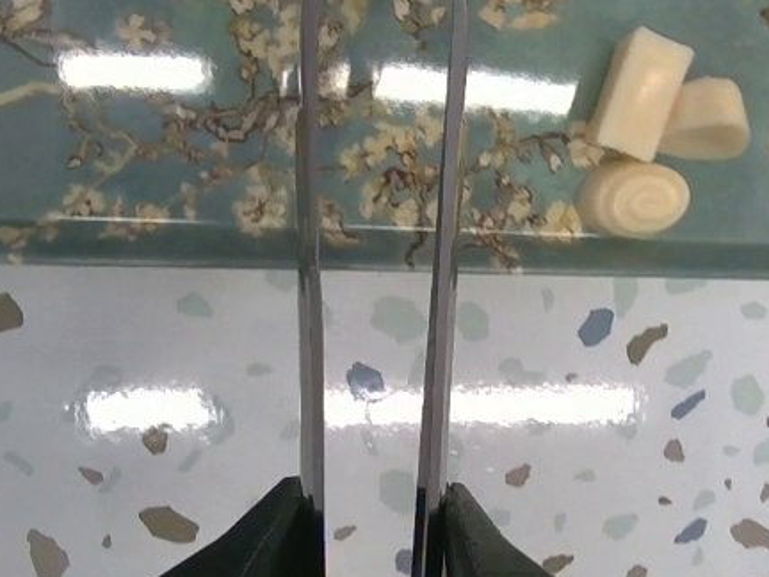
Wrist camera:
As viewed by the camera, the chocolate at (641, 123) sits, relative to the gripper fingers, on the right.
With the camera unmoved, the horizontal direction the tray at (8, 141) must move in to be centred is right.
